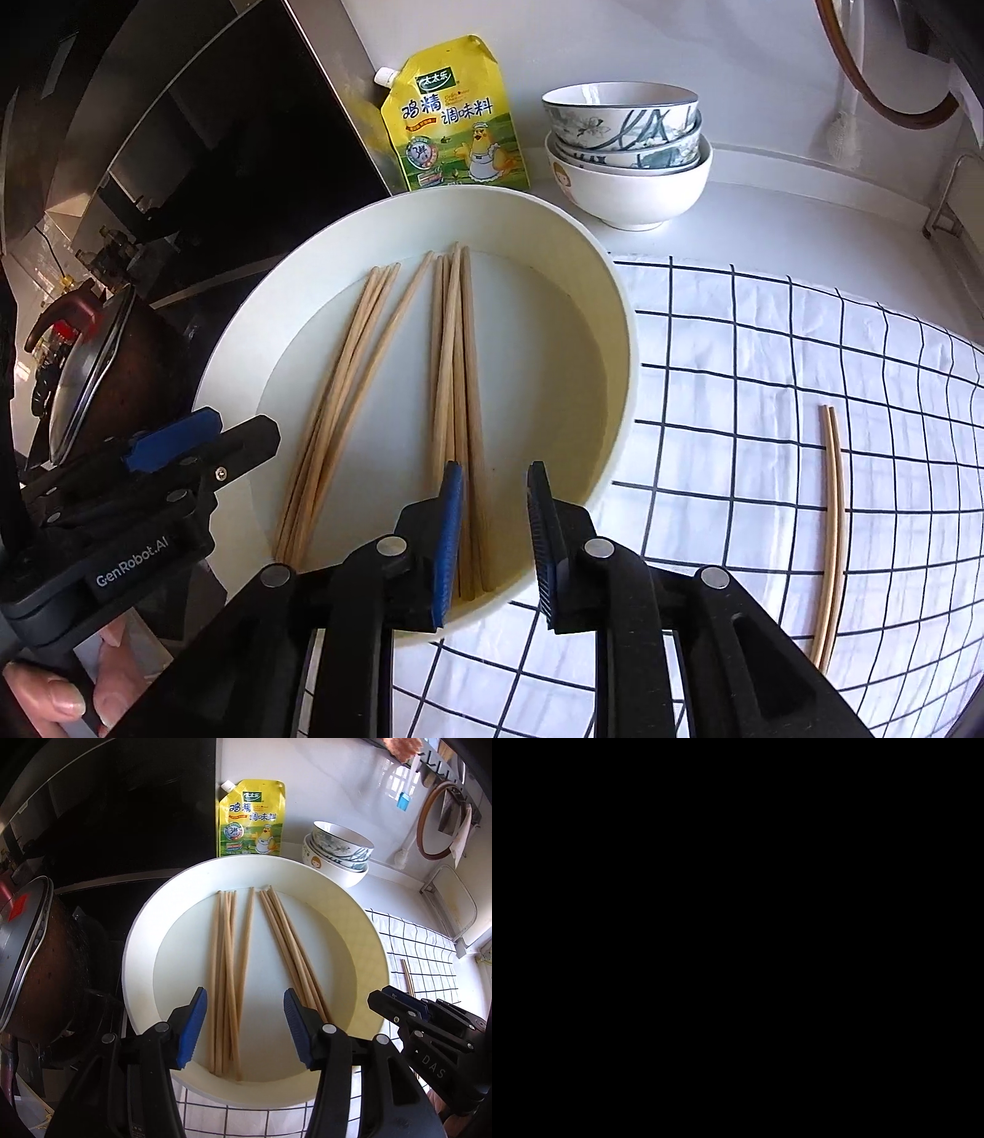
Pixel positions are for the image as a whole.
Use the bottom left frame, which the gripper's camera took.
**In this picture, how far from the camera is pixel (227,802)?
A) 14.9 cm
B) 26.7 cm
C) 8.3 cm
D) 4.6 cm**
B) 26.7 cm

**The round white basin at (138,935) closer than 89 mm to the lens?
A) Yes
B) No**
B) No

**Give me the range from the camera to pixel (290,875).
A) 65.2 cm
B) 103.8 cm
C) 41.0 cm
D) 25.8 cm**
D) 25.8 cm

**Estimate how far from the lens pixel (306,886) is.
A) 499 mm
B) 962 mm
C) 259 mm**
C) 259 mm

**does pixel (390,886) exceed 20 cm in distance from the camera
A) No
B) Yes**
B) Yes

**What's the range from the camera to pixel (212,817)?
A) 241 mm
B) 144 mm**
A) 241 mm

